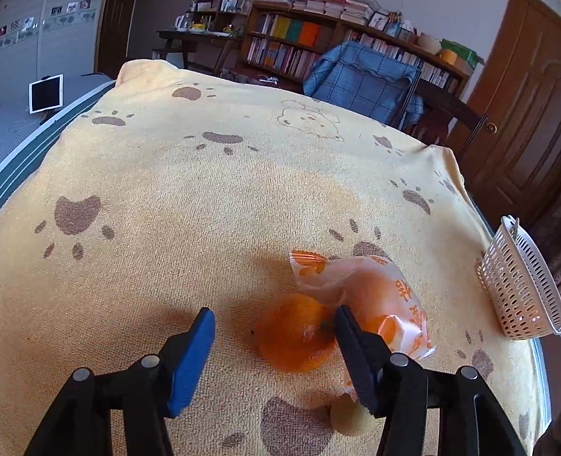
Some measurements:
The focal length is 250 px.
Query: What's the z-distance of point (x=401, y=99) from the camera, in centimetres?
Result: approximately 103.9 centimetres
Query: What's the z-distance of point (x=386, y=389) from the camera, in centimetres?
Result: approximately 6.3 centimetres
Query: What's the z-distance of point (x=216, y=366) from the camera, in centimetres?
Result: approximately 11.2 centimetres
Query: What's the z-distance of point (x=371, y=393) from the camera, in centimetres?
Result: approximately 6.4 centimetres
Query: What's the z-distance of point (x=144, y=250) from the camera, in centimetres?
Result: approximately 14.2 centimetres
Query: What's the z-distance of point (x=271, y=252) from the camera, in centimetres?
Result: approximately 17.1 centimetres
